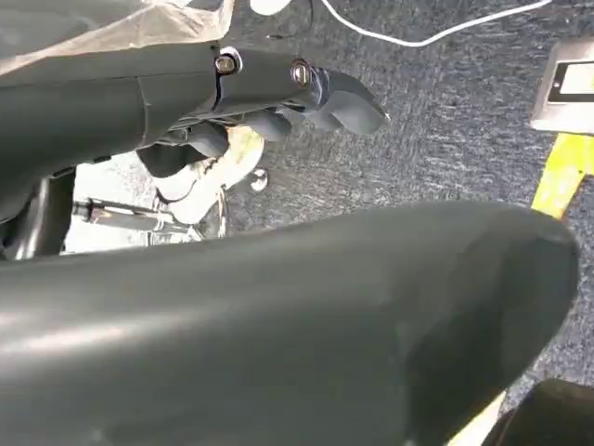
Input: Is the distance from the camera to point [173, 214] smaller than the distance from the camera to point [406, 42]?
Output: No.
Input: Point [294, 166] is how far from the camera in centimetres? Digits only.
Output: 77.2
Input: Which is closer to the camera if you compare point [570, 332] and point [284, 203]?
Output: point [570, 332]
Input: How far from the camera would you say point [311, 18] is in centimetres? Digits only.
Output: 81.1
